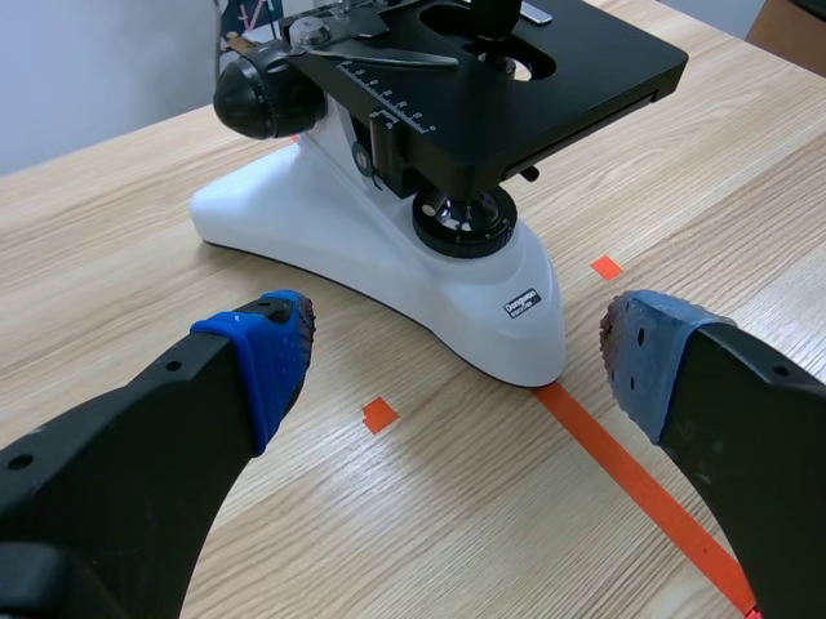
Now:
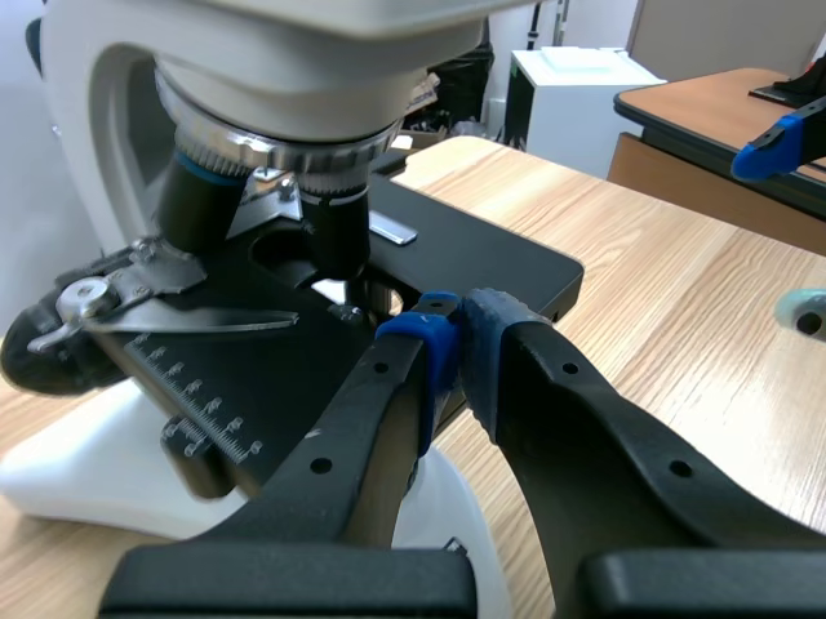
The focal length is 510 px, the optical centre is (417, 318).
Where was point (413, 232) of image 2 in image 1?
[549, 17]
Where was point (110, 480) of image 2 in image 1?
[273, 216]
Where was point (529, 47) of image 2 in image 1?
out of view
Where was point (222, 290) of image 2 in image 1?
[404, 37]
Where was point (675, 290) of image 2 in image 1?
[778, 152]
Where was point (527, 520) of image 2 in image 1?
[590, 307]
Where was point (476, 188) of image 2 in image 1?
hidden
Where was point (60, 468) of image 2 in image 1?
[236, 203]
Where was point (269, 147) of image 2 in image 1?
out of view
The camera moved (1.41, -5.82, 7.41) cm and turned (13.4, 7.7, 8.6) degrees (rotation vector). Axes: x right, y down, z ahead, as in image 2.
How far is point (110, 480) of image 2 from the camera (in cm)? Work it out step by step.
Same point in image 1: (273, 216)
Lens distortion: small
With the camera's turn undone = (273, 216) rotated by (-13.4, -7.7, -8.6) degrees = (193, 363)
Disparity in y = 363 − 480 = -117 px
Pixels from centre = 363 − 318 = 45 px
Depth = (focal length × move down − pixels from centre × move ahead) ÷ disparity = (510 × (-5.82) − 45 × 7.41) ÷ (-117) = (-2968.2 − 333.45) ÷ (-117) = -3301.65 ÷ (-117) = 28.2 cm
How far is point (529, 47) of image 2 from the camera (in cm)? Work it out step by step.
Same point in image 1: out of view, so can't triangulate
Estimated depth ≈ 228.7 cm
